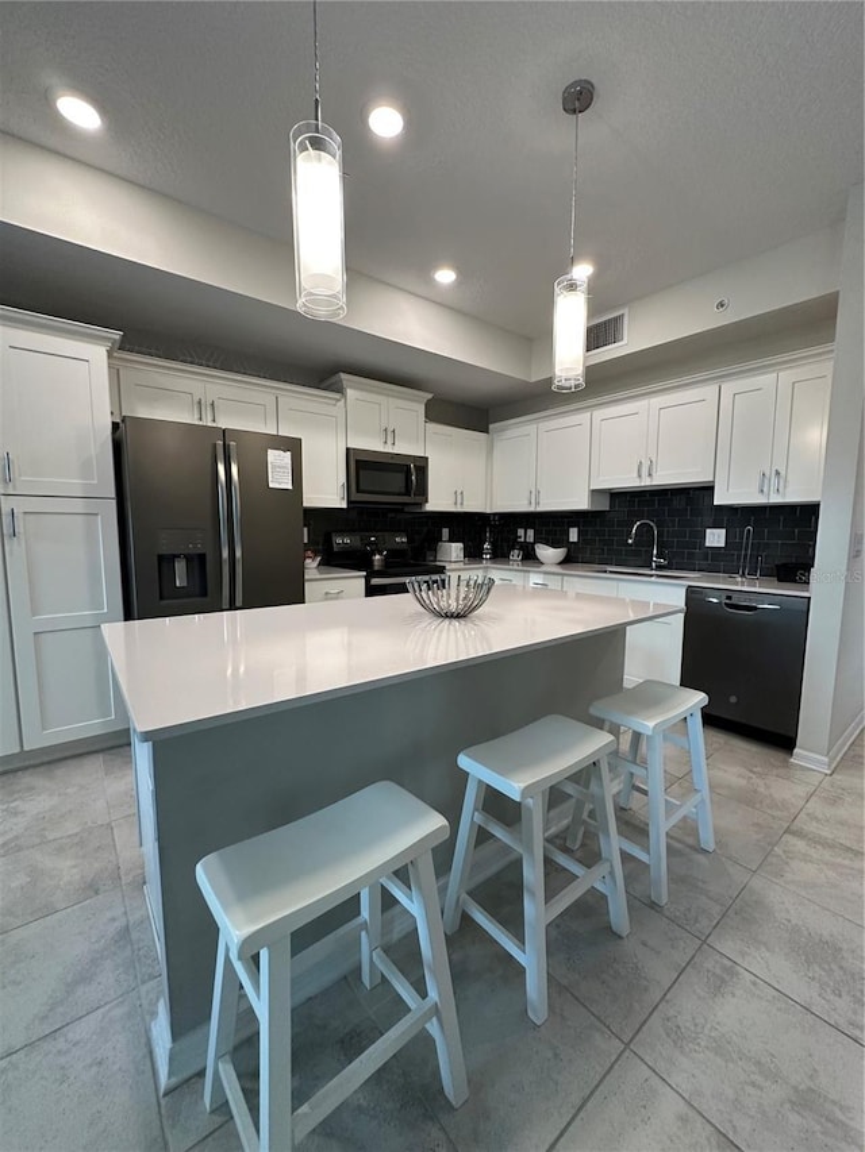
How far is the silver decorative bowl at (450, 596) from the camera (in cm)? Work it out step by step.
Endpoints: (405, 582), (495, 582)
Actual size ≈ 32.8 cm
Apparent size = 495 - 405 = 90 px
Focal length ≈ 470 px
Distance = focal length × actual size / apparent size = 470 × 32.8 / 90 = 171.3 cm
